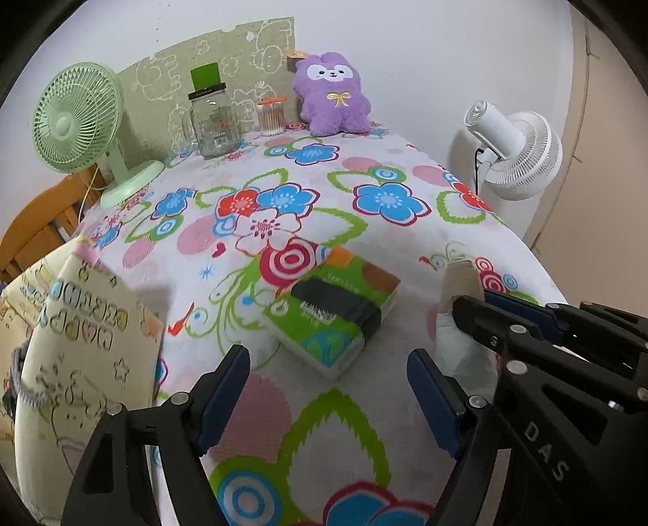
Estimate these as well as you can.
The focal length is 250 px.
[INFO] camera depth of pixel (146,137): 0.407 metres
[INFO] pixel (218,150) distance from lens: 0.382 metres
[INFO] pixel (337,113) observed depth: 0.377 metres
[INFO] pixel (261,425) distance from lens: 0.119 metres
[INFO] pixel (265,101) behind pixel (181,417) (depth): 0.309 metres
